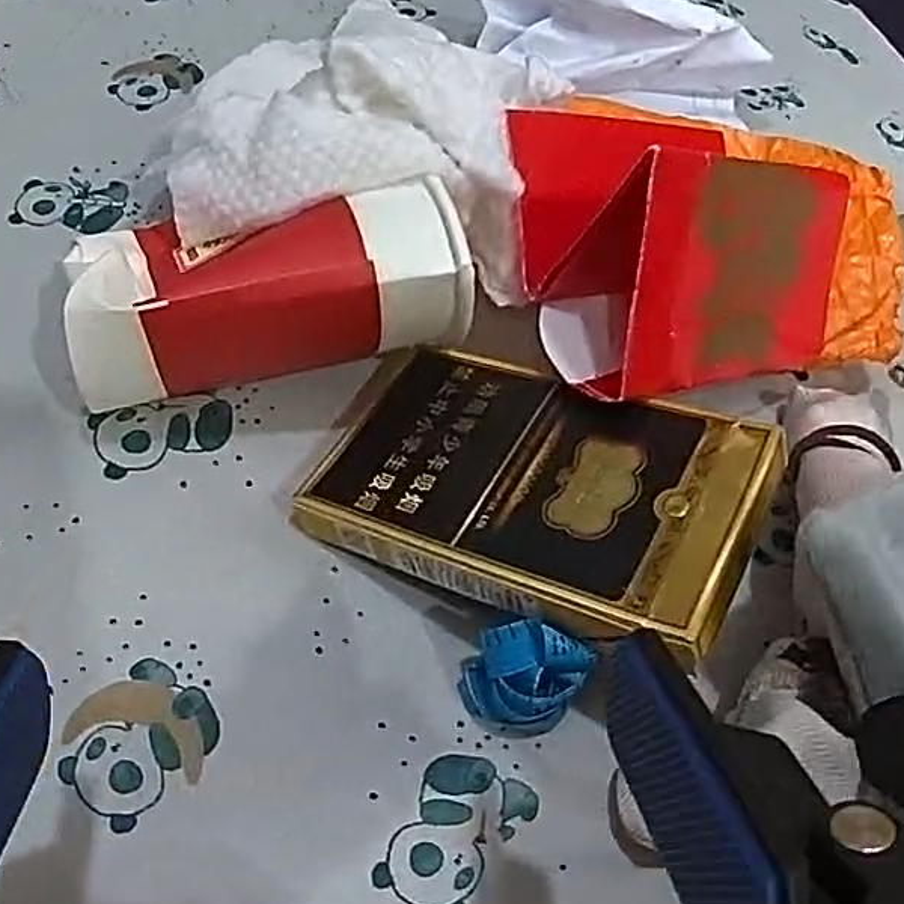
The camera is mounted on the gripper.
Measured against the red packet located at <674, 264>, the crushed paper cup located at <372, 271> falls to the left in the image.
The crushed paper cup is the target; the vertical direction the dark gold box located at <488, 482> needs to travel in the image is up.
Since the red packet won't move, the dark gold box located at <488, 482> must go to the right in the image to meet it.
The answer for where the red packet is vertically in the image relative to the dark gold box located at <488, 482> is up.
